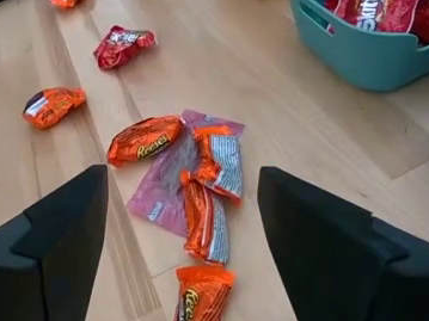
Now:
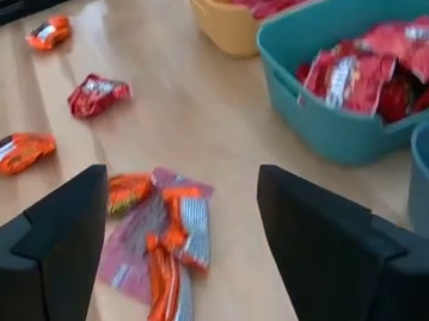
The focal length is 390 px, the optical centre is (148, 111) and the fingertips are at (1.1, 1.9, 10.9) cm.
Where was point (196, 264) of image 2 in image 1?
[229, 194]
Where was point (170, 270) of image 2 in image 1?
[203, 201]
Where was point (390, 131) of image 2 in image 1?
[426, 51]
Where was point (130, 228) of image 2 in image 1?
[163, 168]
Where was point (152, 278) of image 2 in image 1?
[187, 210]
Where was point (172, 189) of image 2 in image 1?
[202, 128]
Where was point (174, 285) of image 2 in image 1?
[208, 214]
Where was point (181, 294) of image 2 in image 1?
[215, 222]
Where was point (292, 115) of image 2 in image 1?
[321, 46]
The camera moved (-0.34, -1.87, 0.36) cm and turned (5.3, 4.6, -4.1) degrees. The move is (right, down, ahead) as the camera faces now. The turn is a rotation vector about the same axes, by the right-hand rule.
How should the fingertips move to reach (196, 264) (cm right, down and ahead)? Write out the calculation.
Match in image 1: (229, 194)
Lens distortion: small
Without the rotation = (229, 194) rotated by (-5.3, -4.6, 4.1) degrees = (191, 236)
Disparity in y = 236 - 264 = -28 px
Pixels from centre = 236 - 111 = 125 px
Depth = (focal length * move down - pixels from centre * move ahead) / disparity = (390 * (-1.87) - 125 * 0.36) / (-28) = (-729.3 - 45) / (-28) = -774.3 / (-28) = 27.7 cm
Right of the camera = (x - centre x) * depth / focal length = (196 - 148) * 27.7 / 390 = 3.4 cm
Down from the camera = (y - centre y) * depth / focal length = (264 - 111) * 27.7 / 390 = 10.9 cm
Offset = (right, down, depth) - fingertips = (3.4, 10.9, 27.7) - (1.1, 1.9, 10.9) = (2.3, 9.0, 16.8) cm
Between the fingers? no
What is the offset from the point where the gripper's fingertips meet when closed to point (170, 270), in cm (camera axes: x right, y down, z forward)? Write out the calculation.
Match in image 1: (203, 201)
Lens distortion: small
Without the rotation = (203, 201) rotated by (-5.3, -4.6, 4.1) degrees = (164, 242)
Disparity in y = 242 - 270 = -28 px
Pixels from centre = 242 - 111 = 131 px
Depth = (focal length * move down - pixels from centre * move ahead) / disparity = (390 * (-1.87) - 131 * 0.36) / (-28) = (-729.3 - 47.16) / (-28) = -776.46 / (-28) = 27.7 cm
Right of the camera = (x - centre x) * depth / focal length = (170 - 148) * 27.7 / 390 = 1.6 cm
Down from the camera = (y - centre y) * depth / focal length = (270 - 111) * 27.7 / 390 = 11.3 cm
Offset = (right, down, depth) - fingertips = (1.6, 11.3, 27.7) - (1.1, 1.9, 10.9) = (0.5, 9.4, 16.8) cm
Between the fingers? no
